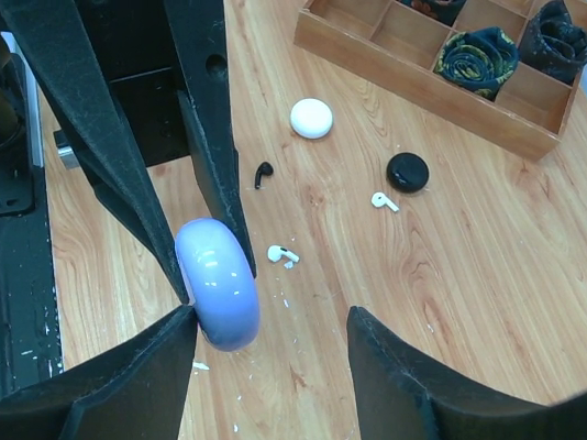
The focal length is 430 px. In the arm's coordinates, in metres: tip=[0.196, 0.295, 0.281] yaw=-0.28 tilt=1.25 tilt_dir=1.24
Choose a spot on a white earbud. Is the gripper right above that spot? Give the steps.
White earbud: pixel (277, 252)
Where the gripper would land: (233, 388)
Error right in the picture ≈ 0.037 m
Error up in the picture ≈ 0.135 m
Picture right, in the arm's axes = (cos(yaw), sin(yaw)) = (cos(-0.28), sin(-0.28)) = (0.961, -0.276)
Picture up, in the arm's axes = (-sin(yaw), cos(yaw)) = (0.276, 0.961)
Move = error right · picture right + error up · picture up = 0.037 · (0.961, -0.276) + 0.135 · (0.276, 0.961) = (0.073, 0.120) m
Goal = tip + move = (0.196, 0.295) + (0.073, 0.120) = (0.269, 0.415) m
Length of the move = √(0.073² + 0.120²) = 0.140 m
Lined up (within 0.02 m)? 0.140 ≥ 0.02, so no
